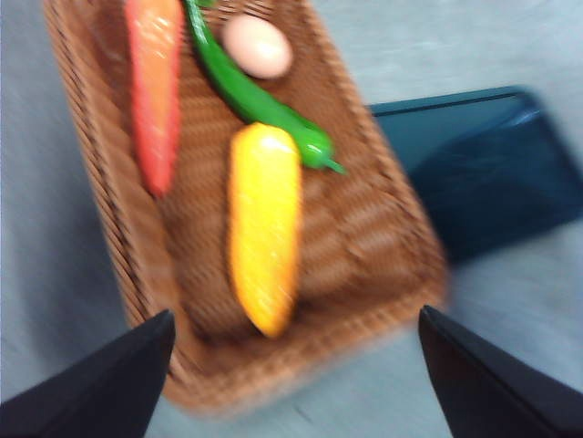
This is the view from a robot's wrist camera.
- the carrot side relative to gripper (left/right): Left.
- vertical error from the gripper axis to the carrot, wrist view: Up 5.6 cm.
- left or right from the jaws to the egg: Left.
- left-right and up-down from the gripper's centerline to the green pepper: Left 3.1 cm, up 4.4 cm.
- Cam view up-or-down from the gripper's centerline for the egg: Up.
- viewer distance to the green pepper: 32.3 cm.
